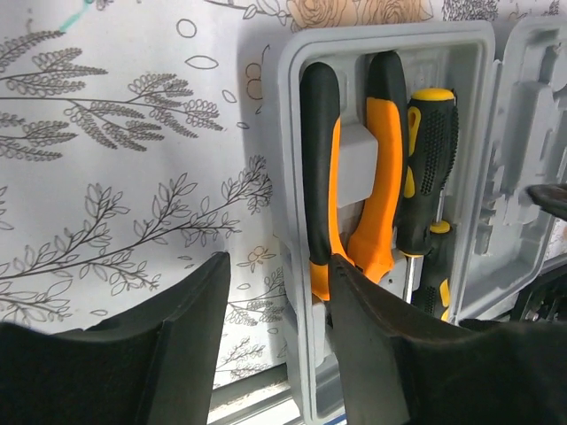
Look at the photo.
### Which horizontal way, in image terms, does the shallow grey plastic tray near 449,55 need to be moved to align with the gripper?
left

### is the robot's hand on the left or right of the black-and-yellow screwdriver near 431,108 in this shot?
left

